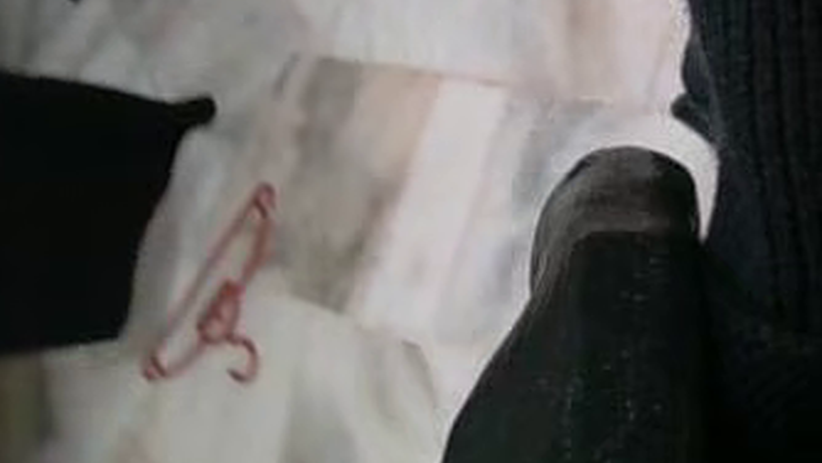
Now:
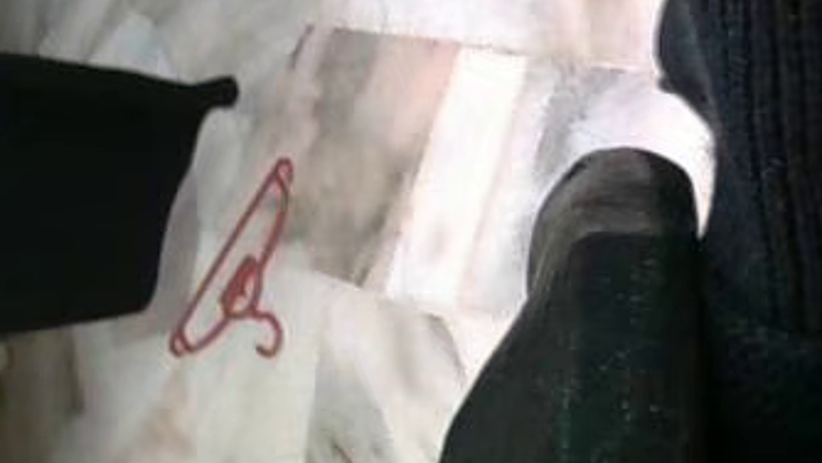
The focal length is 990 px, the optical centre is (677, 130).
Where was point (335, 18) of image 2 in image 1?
[322, 47]
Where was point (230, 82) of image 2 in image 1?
[209, 101]
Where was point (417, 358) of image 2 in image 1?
[392, 385]
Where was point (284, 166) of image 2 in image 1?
[265, 191]
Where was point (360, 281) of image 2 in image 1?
[338, 308]
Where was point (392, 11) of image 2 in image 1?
[377, 40]
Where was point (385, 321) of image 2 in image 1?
[361, 348]
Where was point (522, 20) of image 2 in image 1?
[504, 52]
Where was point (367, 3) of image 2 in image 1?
[353, 33]
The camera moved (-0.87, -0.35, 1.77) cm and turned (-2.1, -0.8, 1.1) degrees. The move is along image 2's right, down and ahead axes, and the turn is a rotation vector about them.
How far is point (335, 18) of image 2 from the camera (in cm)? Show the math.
Same point in image 1: (322, 47)
Lens distortion: small
With the camera's turn undone = (322, 47) rotated by (2.1, 0.8, -1.1) degrees = (334, 18)
Disparity in x = 334 - 335 = -1 px, too small to triangulate
Estimated depth ≈ 122.6 cm
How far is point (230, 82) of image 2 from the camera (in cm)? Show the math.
Same point in image 1: (209, 101)
Lens distortion: small
With the camera's turn undone = (209, 101) rotated by (2.1, 0.8, -1.1) degrees = (224, 74)
Disparity in y = 74 - 82 = -8 px, too small to triangulate
Estimated depth ≈ 124.8 cm
